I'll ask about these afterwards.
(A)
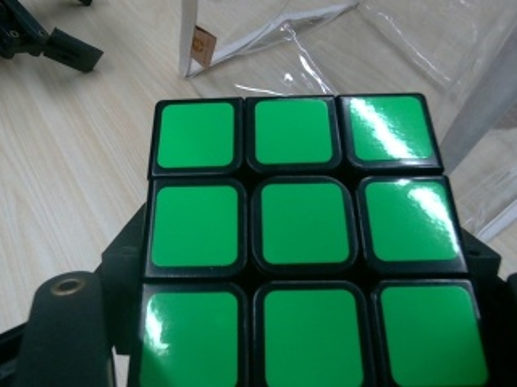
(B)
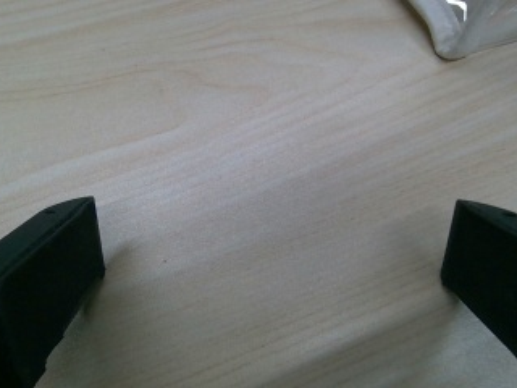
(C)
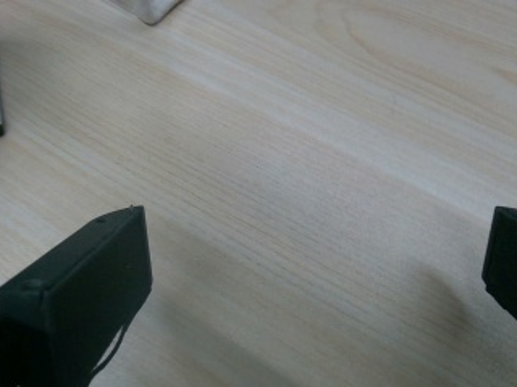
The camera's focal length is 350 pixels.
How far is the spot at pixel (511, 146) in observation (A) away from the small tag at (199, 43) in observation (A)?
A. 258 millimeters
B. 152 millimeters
A. 258 millimeters
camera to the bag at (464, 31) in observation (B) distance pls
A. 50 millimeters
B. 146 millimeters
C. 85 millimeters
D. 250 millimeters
B. 146 millimeters
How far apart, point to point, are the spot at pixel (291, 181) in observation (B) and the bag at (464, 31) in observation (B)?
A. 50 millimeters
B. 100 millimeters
B. 100 millimeters
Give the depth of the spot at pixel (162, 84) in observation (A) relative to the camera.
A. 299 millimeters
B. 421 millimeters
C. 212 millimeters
A. 299 millimeters
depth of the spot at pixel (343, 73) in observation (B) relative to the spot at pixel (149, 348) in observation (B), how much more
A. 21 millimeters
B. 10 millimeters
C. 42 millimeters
C. 42 millimeters
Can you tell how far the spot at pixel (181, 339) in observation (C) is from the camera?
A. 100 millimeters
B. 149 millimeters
A. 100 millimeters
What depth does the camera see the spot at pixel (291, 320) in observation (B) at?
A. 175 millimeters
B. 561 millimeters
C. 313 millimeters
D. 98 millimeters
D. 98 millimeters
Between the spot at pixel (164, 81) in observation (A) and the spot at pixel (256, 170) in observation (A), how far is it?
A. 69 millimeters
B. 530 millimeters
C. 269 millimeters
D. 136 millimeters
C. 269 millimeters
